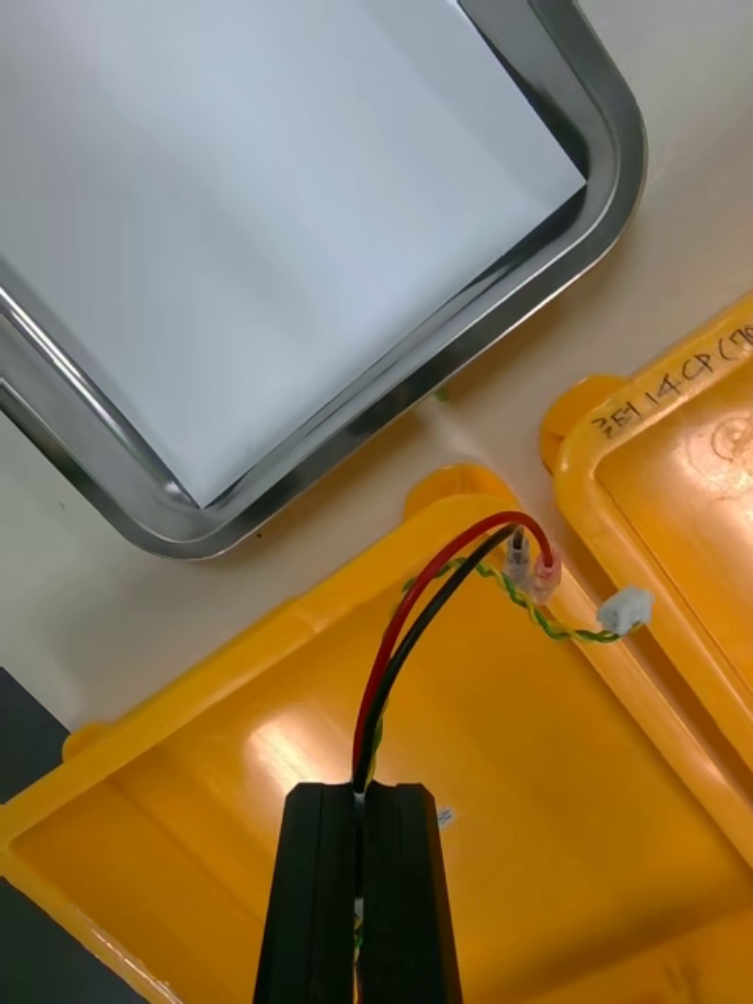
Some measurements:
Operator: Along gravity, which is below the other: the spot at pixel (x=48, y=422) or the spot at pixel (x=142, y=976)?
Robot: The spot at pixel (x=48, y=422)
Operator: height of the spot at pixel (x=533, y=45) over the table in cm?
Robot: 2.2 centimeters
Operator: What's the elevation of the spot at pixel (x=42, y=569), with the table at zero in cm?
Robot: 0.0 centimeters
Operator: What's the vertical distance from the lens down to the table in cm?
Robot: 27.6 centimeters
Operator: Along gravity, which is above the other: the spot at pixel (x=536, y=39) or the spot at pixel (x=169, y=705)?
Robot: The spot at pixel (x=169, y=705)
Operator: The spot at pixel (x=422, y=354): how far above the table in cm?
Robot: 2.7 centimeters
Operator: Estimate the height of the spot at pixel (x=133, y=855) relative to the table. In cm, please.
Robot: 2.3 centimeters
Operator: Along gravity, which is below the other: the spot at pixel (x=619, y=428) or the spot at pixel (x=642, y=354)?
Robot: The spot at pixel (x=642, y=354)
